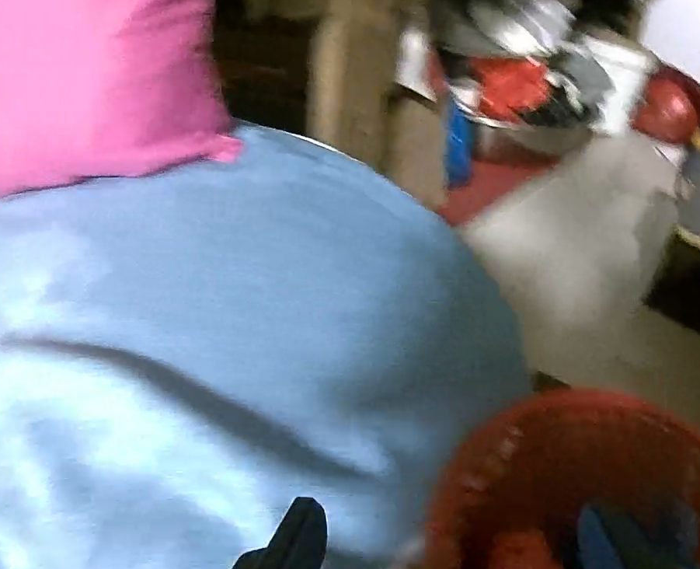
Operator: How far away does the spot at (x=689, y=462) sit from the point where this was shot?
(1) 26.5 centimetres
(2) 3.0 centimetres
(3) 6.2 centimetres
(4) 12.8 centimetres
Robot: (1)
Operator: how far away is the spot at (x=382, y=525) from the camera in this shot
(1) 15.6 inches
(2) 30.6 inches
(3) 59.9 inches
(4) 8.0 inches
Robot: (4)
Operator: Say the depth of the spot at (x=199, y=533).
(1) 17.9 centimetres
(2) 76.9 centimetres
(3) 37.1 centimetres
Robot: (1)
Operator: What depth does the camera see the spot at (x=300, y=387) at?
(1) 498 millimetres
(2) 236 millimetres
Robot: (2)
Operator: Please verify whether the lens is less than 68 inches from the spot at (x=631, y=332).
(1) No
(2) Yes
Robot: (2)
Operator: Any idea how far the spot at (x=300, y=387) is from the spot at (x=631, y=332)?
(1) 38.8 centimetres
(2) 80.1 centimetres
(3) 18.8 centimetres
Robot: (2)
